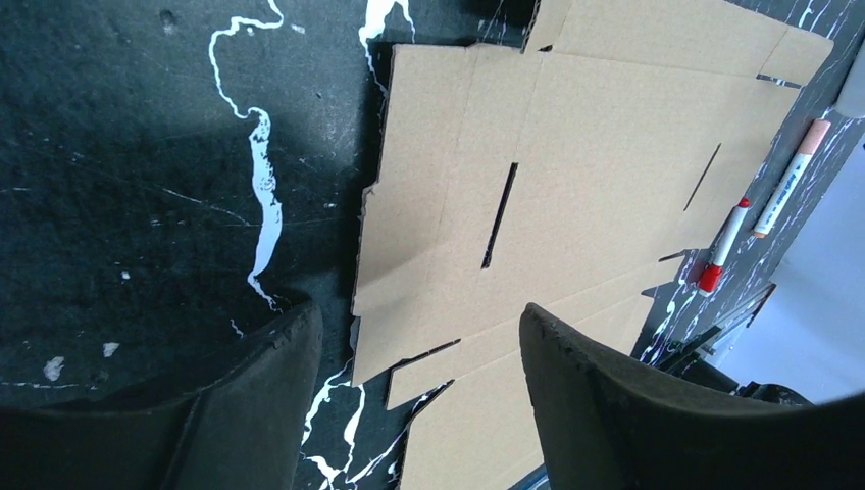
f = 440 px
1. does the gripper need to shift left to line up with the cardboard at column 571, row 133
nope
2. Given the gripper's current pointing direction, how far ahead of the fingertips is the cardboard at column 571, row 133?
73 mm
